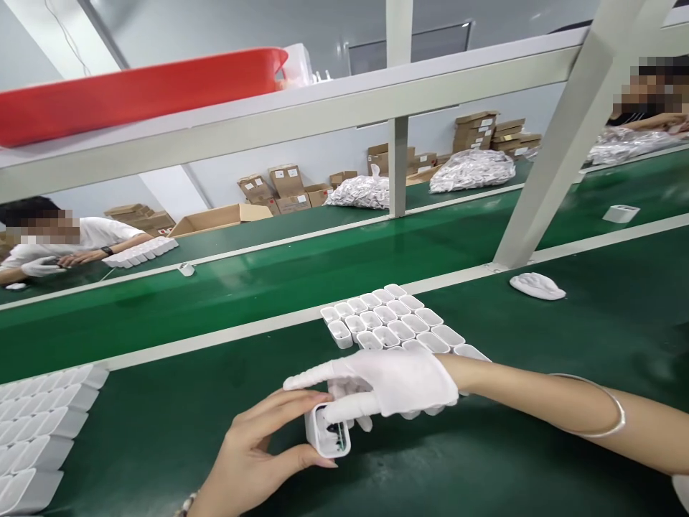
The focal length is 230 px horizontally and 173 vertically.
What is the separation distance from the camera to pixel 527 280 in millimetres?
488

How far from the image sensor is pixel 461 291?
501 mm

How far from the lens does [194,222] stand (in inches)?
55.38

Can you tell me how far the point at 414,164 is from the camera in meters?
3.71

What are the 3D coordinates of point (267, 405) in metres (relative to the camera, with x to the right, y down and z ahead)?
(-0.072, 0.181, 0.202)

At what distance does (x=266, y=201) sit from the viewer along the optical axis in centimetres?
304.5

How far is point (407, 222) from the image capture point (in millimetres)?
850

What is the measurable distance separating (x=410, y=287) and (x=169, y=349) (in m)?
0.52

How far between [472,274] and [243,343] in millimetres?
513

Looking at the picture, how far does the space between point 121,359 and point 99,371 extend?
0.04 metres

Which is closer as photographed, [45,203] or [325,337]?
[325,337]

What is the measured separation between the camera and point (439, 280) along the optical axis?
0.53 meters

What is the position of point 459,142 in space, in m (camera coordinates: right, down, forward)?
(1.757, -2.416, 4.019)

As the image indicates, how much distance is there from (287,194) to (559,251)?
312.8cm

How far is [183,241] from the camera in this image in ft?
3.22

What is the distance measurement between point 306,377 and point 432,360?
0.12 meters

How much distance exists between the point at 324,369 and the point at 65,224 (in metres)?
1.42

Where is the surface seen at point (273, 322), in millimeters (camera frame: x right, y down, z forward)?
(-145, 171, 441)

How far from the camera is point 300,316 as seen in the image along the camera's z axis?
1.468 feet
